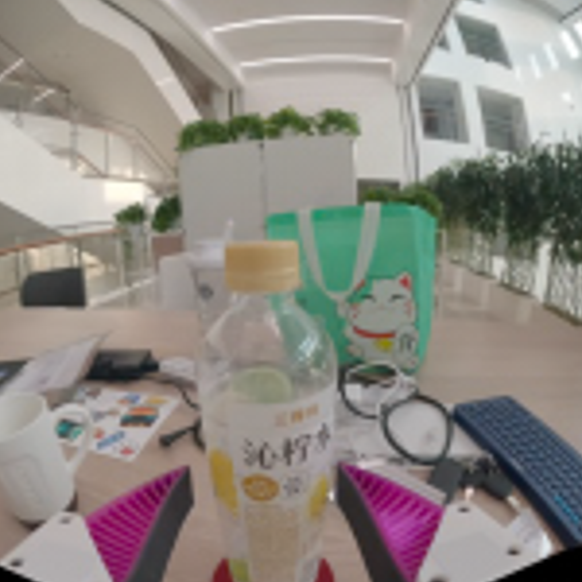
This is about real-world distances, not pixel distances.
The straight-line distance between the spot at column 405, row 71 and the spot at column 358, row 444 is 821 centimetres.
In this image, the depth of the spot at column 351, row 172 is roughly 275 centimetres.
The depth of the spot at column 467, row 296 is 406 centimetres.
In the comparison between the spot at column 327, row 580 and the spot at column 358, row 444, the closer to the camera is the spot at column 327, row 580.
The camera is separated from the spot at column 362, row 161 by 706 centimetres.
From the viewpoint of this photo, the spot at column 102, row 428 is 36 centimetres away.
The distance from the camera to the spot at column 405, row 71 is 612 centimetres.
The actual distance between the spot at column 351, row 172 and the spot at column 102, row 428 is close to 277 centimetres.
